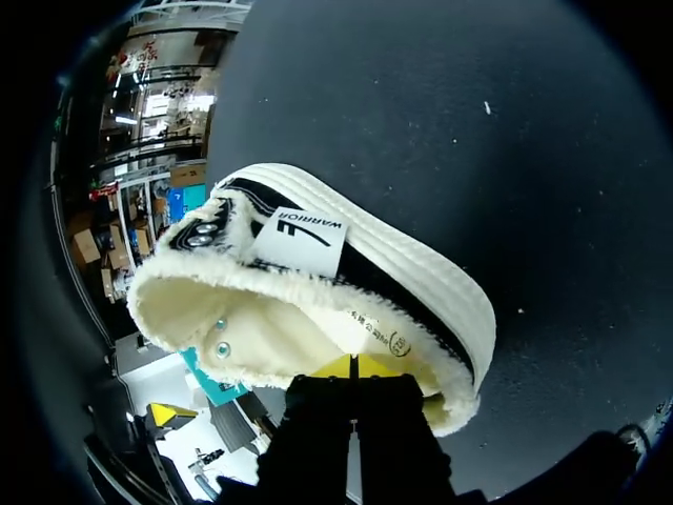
[INFO] sensor-to-surface at (290, 96) distance: 13.8 cm.
[INFO] the surface at (440, 346) ↔ the surface at (225, 246) distance: 8.3 cm.
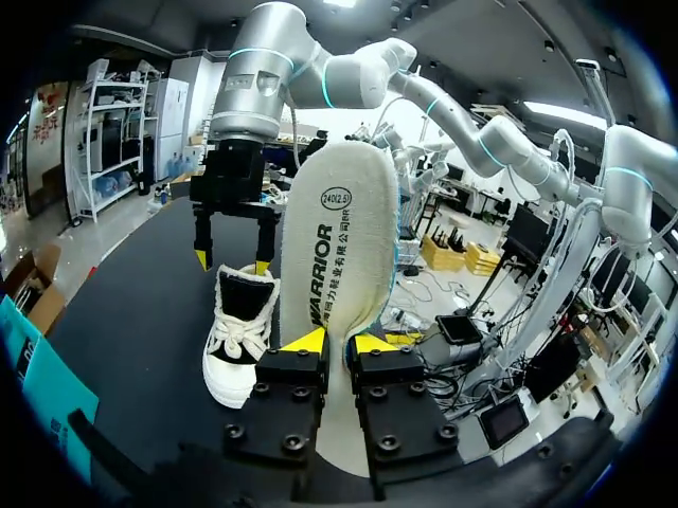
[INFO] sensor-to-surface at (261, 214) distance: 27.4 cm.
[INFO] the insole at (339, 222) ↔ the surface at (222, 260) distance: 46.0 cm.
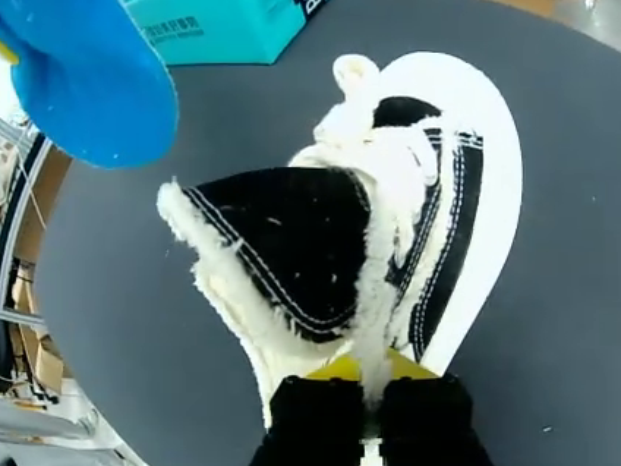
[INFO] sensor-to-surface at (607, 195) distance: 17.3 cm.
[INFO] the surface at (283, 5) ↔ the surface at (607, 195) distance: 39.7 cm.
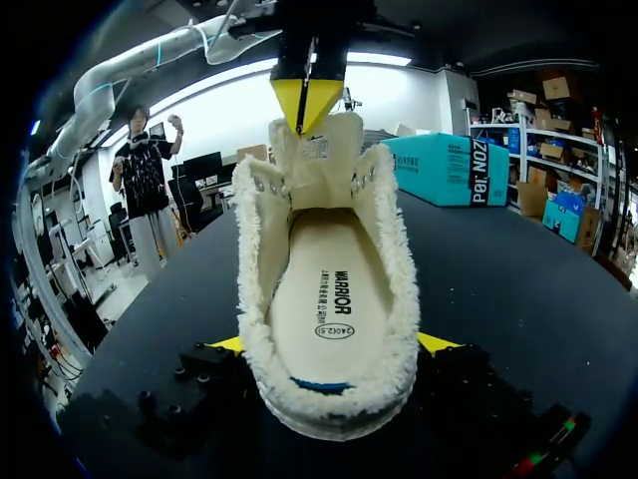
[INFO] sensor-to-pale insole at (329, 300) distance: 10.3 cm.
[INFO] the pale insole at (329, 300) ↔ the surface at (218, 211) distance: 243.4 cm.
